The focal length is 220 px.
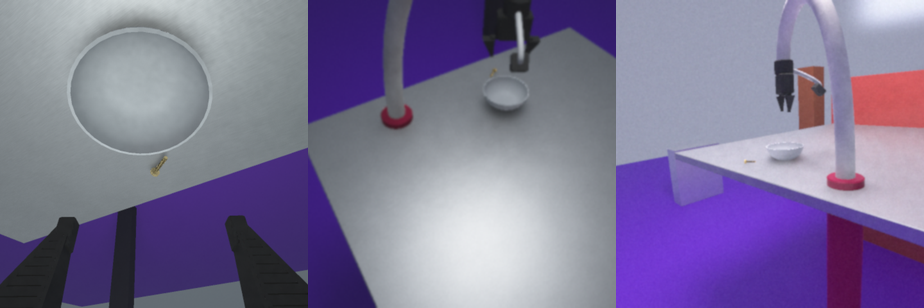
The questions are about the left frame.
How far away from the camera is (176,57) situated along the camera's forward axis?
205 millimetres

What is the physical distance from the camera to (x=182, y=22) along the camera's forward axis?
0.20m

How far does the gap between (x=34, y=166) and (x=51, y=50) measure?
18.7 centimetres

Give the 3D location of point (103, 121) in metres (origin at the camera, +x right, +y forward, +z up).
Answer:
(-0.057, 0.245, 0.036)

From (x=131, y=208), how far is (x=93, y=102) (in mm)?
1807

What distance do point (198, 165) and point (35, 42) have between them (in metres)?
0.26

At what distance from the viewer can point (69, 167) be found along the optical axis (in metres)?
0.33

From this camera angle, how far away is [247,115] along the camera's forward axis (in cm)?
27.4

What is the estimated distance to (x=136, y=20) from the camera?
0.20 meters

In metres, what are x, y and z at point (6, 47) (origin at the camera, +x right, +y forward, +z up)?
(-0.142, 0.208, 0.102)

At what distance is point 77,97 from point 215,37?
0.14m

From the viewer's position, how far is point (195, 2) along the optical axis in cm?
18.7

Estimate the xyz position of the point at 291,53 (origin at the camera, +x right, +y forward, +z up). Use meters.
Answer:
(0.138, 0.221, 0.101)

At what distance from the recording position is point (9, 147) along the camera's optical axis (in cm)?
30.0

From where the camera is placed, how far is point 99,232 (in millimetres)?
2371

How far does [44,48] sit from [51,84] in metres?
0.04

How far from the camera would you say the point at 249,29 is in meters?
0.20
